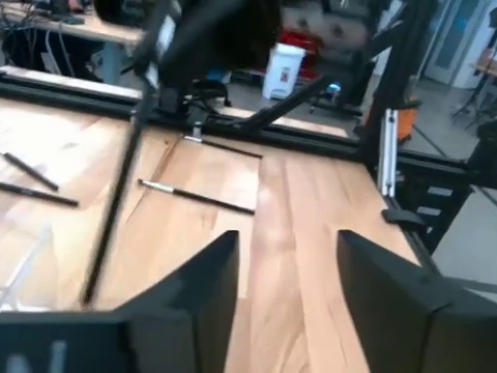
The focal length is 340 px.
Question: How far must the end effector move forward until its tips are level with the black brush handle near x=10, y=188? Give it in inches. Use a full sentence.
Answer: The gripper's remaining advance to be level with the black brush handle near x=10, y=188 is 9.4 in.

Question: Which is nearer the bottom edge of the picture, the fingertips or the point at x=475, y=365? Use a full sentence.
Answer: The point at x=475, y=365 is closer to the bottom edge than the fingertips.

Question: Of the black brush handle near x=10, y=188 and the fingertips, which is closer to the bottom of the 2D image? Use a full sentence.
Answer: The fingertips are closer to the bottom edge than the black brush handle near x=10, y=188.

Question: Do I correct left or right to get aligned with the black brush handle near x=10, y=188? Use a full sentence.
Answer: Relative to the gripper, the black brush handle near x=10, y=188 is on the left.

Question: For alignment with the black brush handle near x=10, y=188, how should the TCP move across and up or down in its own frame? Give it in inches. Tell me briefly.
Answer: Move 11.0 in left and 2.6 in down.

